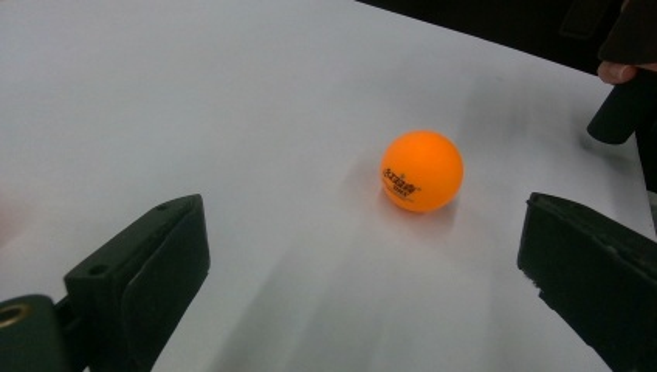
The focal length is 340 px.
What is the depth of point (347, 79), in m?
0.266
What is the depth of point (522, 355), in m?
0.132
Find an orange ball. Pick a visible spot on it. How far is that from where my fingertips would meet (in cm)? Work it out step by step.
Where the fingertips would meet: at (357, 208), depth ≈ 11.4 cm
Orange ball: at (423, 161), depth ≈ 15.0 cm
Ahead = object depth - fingertip depth = 15.0 - 11.4 = 3.6 cm
Right of the fingertips ≈ 3.3 cm
Down from the fingertips ≈ -1.8 cm
Straight-line distance = √(ahead² + right² + down²) = √(3.6² + 3.3² + (-1.8)²) = 5.2 cm
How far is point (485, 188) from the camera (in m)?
0.200
